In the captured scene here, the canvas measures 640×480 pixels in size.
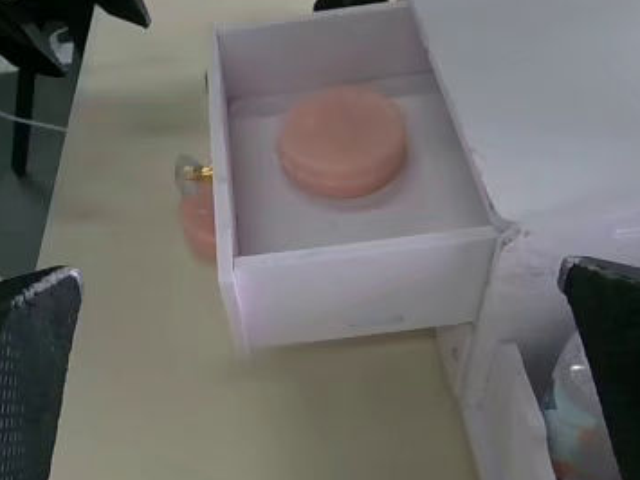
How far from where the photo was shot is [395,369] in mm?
326

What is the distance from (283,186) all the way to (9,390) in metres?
0.23

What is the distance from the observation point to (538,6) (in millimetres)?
304

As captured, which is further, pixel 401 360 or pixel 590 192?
pixel 401 360

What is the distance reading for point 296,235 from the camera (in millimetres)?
283

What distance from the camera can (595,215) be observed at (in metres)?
0.22

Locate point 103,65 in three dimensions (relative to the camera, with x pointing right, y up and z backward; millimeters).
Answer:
(-150, 121, -474)

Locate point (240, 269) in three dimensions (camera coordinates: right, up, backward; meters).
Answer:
(-0.026, -0.009, -0.224)

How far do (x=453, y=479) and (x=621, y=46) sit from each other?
0.606ft

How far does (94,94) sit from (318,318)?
0.28m

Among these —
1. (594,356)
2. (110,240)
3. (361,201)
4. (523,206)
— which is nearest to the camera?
(594,356)

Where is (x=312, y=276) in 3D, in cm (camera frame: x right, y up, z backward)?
(-0.3, -1.2, -23.1)

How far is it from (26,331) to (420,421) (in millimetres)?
254

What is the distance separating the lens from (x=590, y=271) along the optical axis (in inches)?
3.98

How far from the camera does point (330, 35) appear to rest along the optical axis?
0.32 metres

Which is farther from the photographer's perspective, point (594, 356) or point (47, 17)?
point (47, 17)

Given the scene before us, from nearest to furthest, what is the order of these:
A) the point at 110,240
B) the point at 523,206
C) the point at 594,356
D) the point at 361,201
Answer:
the point at 594,356
the point at 523,206
the point at 361,201
the point at 110,240

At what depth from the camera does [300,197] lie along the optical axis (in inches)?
11.62

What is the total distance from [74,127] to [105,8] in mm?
80

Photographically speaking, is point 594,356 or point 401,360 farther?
point 401,360

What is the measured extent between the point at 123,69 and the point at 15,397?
43.2cm

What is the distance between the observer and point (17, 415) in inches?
2.92

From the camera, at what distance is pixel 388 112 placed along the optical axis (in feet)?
1.00
